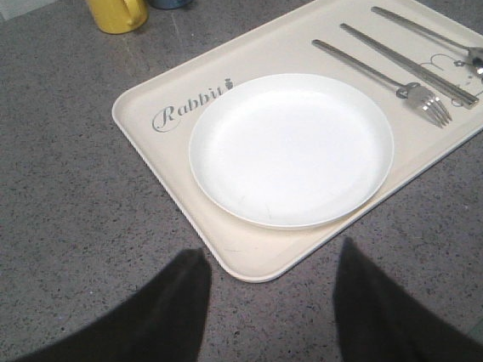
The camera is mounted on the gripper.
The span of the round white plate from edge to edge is 18.2 cm.
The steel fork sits 42.3 cm from the camera.
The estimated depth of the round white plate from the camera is 39.3 cm.
